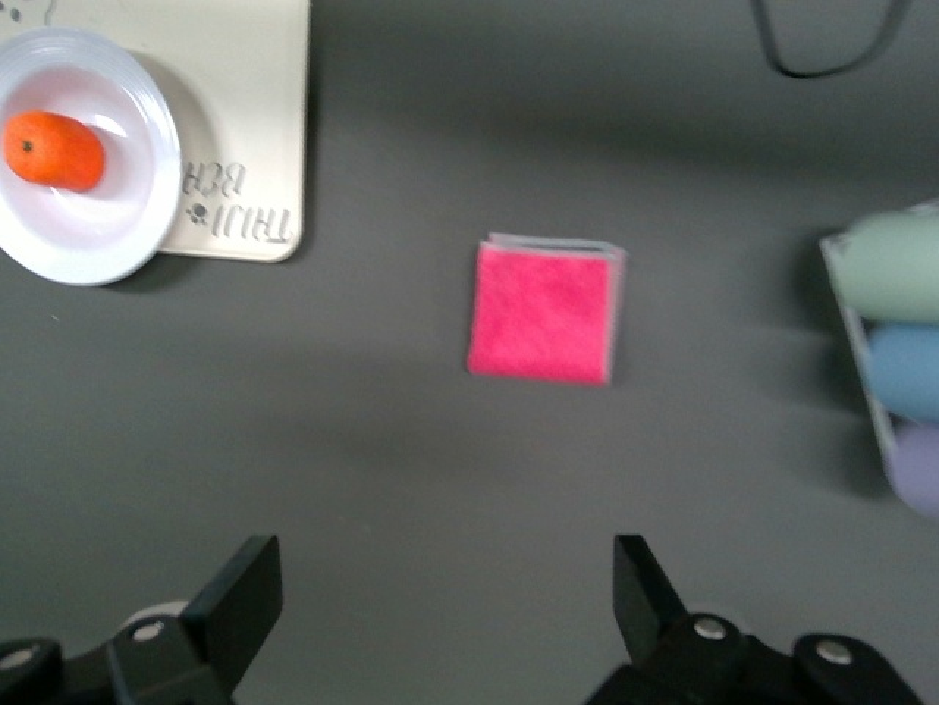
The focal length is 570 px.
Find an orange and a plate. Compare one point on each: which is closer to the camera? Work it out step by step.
Orange: at (50, 150), depth ≈ 48.8 cm
Plate: at (96, 235), depth ≈ 54.6 cm
Depths: 48.8 < 54.6
Answer: orange
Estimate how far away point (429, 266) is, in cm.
50.8
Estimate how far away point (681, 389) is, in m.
0.493
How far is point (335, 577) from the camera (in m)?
0.571
